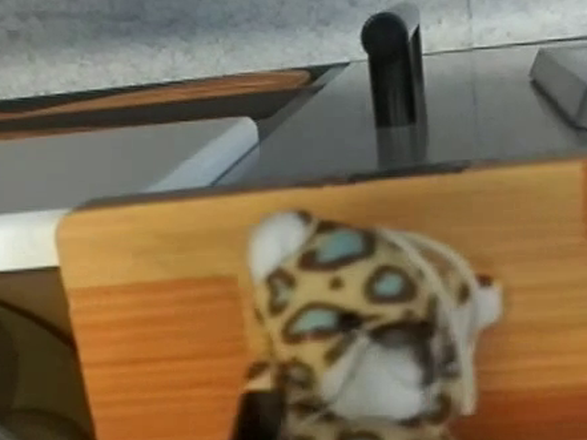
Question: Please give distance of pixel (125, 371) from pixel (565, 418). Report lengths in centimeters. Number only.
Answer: 10.2

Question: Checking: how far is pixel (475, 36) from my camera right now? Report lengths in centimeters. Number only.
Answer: 73.9

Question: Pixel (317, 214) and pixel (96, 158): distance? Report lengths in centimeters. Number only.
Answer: 13.7

